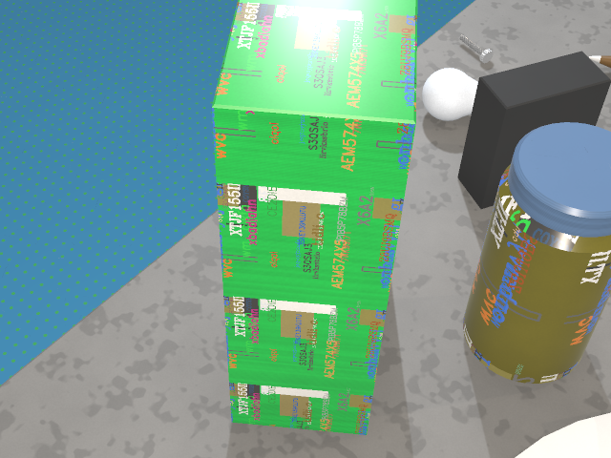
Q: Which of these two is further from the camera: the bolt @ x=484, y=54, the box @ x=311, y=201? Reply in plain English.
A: The bolt is more distant.
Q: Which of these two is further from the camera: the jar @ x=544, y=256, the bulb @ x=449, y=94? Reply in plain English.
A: The bulb is more distant.
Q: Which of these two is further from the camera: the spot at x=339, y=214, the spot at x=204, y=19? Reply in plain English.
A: The spot at x=204, y=19 is more distant.
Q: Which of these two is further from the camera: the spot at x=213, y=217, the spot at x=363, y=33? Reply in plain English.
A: The spot at x=213, y=217 is more distant.
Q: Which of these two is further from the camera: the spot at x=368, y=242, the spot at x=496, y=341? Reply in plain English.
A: The spot at x=496, y=341 is more distant.
